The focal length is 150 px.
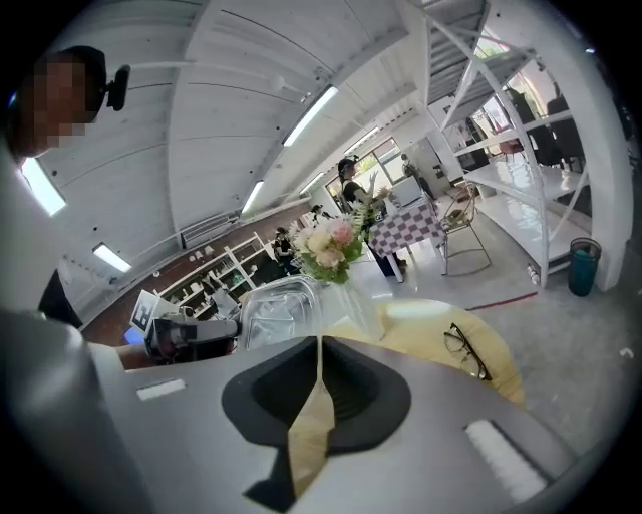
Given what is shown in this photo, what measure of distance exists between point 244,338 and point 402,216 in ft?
4.99

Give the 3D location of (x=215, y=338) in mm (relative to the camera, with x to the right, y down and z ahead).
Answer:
(-148, 108, 175)

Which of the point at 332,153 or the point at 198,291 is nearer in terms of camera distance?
the point at 198,291

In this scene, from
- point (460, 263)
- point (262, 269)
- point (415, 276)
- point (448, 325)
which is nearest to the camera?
point (448, 325)

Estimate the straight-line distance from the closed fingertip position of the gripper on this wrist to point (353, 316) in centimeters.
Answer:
26.9

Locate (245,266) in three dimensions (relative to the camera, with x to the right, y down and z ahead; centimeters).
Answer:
(-212.6, 12.6, 401.6)

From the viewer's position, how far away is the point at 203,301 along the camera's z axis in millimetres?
2984

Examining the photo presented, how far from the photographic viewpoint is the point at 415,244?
230.0 cm

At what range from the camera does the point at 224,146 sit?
1704mm

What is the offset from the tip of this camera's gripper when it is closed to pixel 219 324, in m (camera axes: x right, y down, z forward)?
(-0.136, 0.036, 0.076)

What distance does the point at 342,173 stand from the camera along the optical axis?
162.3cm

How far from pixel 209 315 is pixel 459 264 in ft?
14.89

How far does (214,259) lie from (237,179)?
6.643 feet

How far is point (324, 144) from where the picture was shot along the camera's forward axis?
3.36m

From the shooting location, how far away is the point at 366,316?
340 mm

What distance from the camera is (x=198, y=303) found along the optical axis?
290.6cm

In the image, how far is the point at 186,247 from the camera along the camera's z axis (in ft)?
10.57

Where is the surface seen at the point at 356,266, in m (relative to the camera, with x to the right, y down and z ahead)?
(0.740, 0.093, 3.063)

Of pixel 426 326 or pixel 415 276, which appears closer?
pixel 426 326

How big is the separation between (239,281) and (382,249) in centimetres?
353.8

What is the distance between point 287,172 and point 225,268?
3070 mm

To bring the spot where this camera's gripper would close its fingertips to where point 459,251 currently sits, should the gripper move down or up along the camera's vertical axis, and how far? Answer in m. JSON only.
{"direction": "up", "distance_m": 0.178}

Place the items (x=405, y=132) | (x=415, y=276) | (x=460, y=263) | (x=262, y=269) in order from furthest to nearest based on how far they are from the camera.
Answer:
(x=405, y=132) → (x=262, y=269) → (x=415, y=276) → (x=460, y=263)

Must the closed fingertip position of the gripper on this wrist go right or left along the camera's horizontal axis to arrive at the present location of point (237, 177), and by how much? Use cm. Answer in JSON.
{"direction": "left", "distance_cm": 171.3}

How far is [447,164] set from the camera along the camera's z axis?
10.562 feet

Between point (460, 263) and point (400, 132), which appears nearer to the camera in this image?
point (460, 263)

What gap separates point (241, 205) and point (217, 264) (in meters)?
1.80
